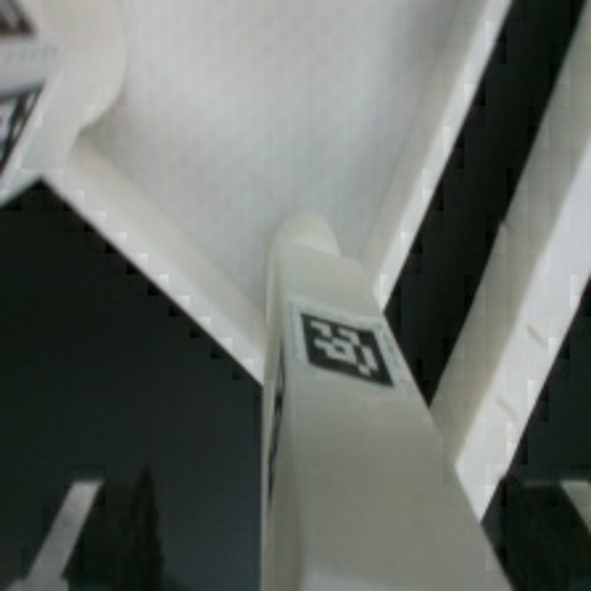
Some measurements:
Camera distance of the point at [339, 357]? [centimetres] A rough figure will do. Tell me briefly.
Estimated at 9 cm.
Tell me how far it is between the surface at [217, 109] and the point at [339, 357]. [centimetres] A rough figure will do. Tell me briefly.
Estimated: 10 cm.
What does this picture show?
A close view of white furniture-like parts, with black-and-white square markers stuck on some of them, against a dark surface.
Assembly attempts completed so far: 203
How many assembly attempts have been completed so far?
So far, 203 assembly attempts have been completed.
How far away does the surface at [283, 310] sit from the point where this was shot? [centimetres] A rough figure will do. Tell me briefly.
About 10 cm.
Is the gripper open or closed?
It looks open.
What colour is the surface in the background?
Very dark, nearly black.
How far is the tray floor at [238, 133] to the surface at [362, 228]? [centimetres] A rough figure will do. Tell me briefly.
Around 6 cm, point to point.
